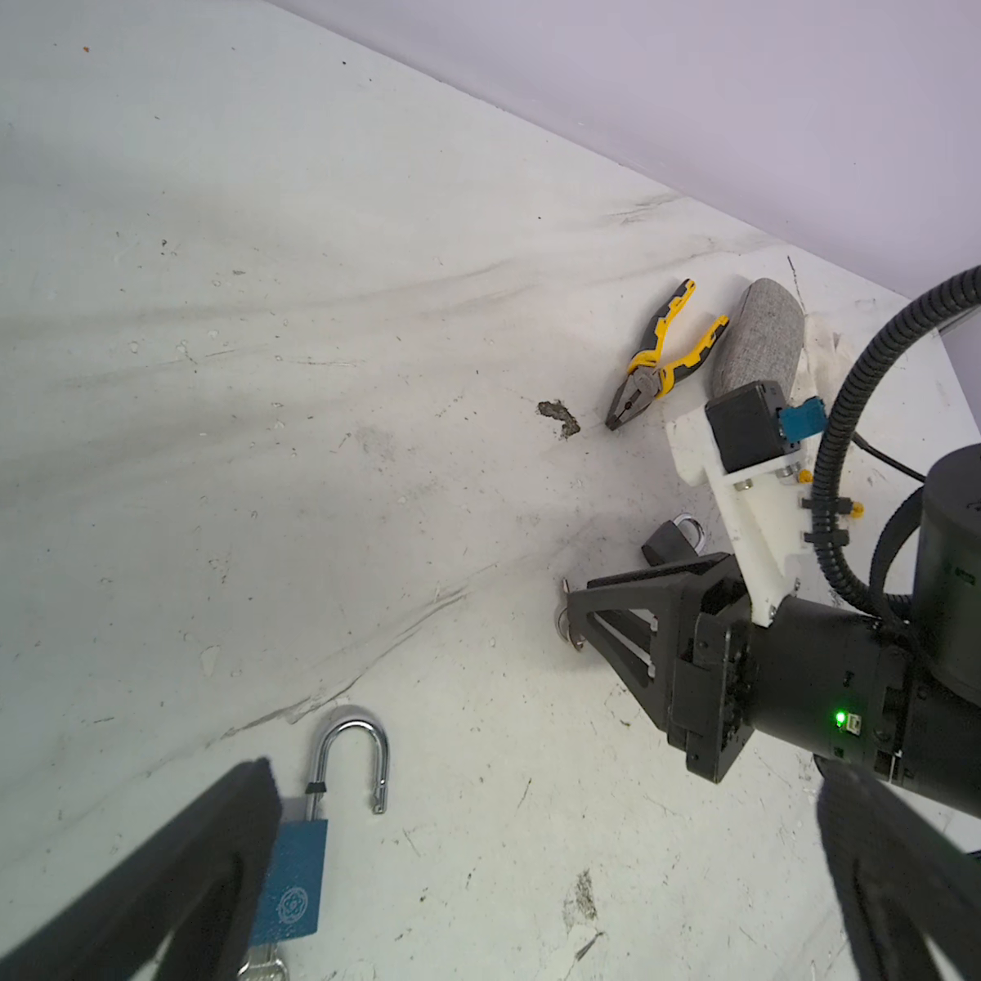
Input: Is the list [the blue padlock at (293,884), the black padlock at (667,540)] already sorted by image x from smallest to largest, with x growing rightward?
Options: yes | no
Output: yes
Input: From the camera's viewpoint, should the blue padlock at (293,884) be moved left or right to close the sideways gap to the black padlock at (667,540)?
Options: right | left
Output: right
